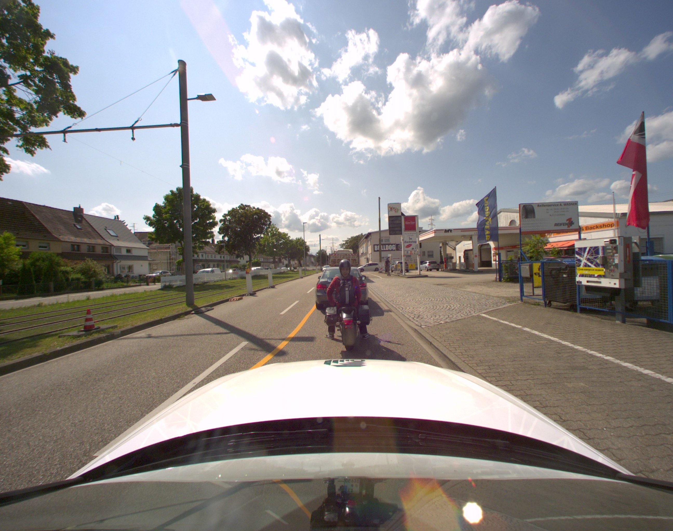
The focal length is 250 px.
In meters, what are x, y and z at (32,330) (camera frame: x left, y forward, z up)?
(9.00, 7.34, -1.92)

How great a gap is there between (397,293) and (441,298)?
8.89 ft

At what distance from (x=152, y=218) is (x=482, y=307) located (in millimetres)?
27314

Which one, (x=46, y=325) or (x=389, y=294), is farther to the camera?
(x=389, y=294)

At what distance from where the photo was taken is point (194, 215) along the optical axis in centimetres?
2370

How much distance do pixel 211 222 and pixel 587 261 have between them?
27.8 meters

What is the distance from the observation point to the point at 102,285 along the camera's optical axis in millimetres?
24624

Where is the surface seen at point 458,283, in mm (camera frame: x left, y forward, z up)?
(-7429, 16007, -1189)

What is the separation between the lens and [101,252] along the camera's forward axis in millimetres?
35382

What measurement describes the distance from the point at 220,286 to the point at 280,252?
42.4 meters

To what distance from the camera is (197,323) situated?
7.23 m

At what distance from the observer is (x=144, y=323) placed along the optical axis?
283 inches

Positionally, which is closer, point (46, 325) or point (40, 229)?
point (46, 325)

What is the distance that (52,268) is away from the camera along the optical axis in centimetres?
2052

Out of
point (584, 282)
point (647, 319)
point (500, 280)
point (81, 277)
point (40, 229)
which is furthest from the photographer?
point (40, 229)

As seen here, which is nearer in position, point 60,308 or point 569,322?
point 569,322

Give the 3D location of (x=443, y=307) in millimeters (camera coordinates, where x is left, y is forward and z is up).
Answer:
(-3248, 7979, -1374)

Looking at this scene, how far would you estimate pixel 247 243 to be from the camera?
39.6 metres

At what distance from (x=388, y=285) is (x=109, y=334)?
1363 cm

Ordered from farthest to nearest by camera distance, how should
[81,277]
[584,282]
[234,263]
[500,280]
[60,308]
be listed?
[234,263]
[81,277]
[500,280]
[60,308]
[584,282]

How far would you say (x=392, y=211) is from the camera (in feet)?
83.5

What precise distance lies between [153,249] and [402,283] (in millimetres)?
50740

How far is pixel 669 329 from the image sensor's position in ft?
15.5
